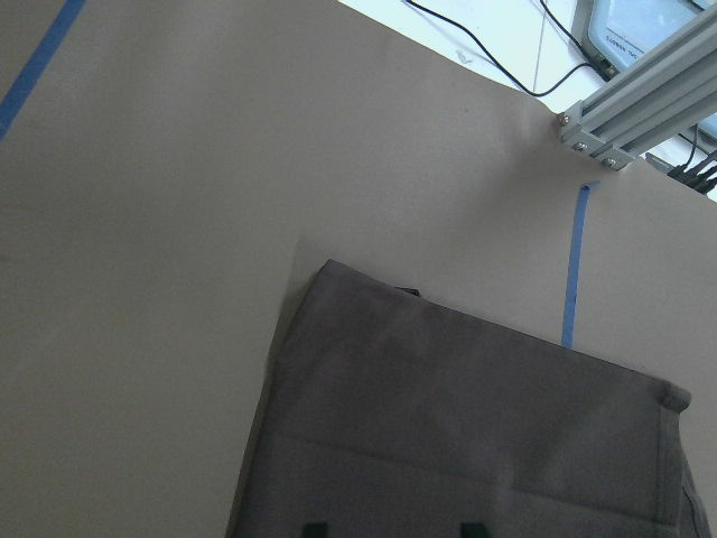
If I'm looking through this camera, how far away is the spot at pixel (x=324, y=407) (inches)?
12.3 in.
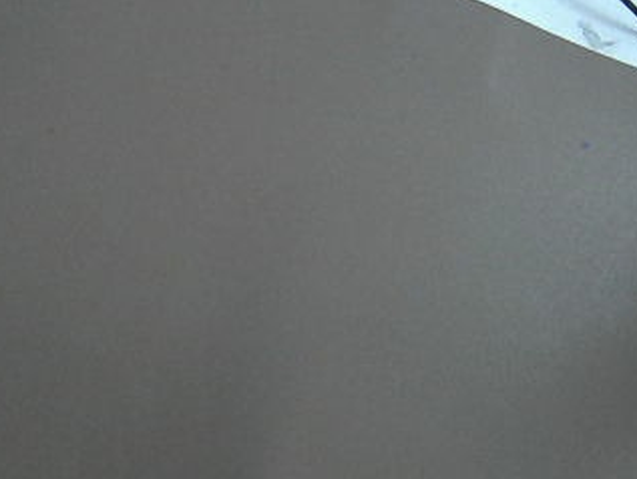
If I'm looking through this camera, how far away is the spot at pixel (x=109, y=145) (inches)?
10.9 in.
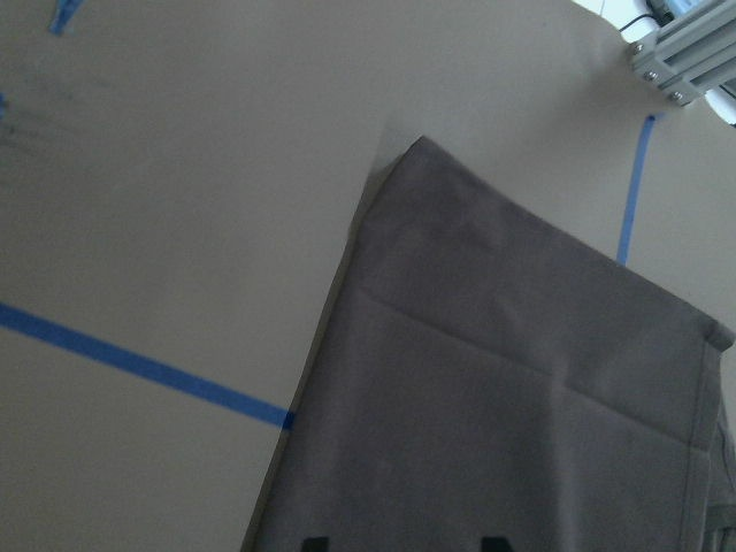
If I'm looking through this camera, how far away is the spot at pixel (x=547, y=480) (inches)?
13.7 in.
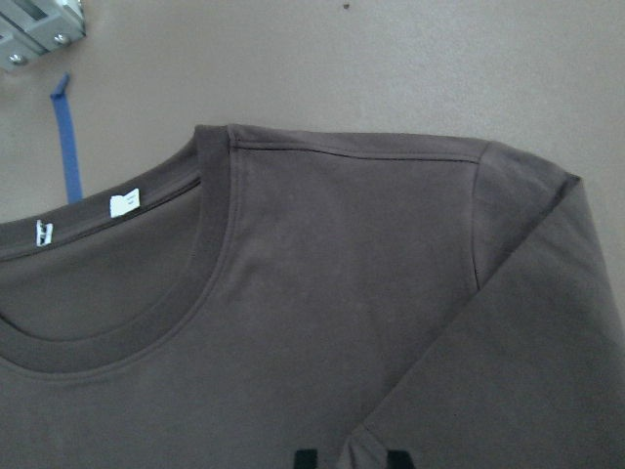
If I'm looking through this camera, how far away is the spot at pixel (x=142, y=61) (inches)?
11.0 in.
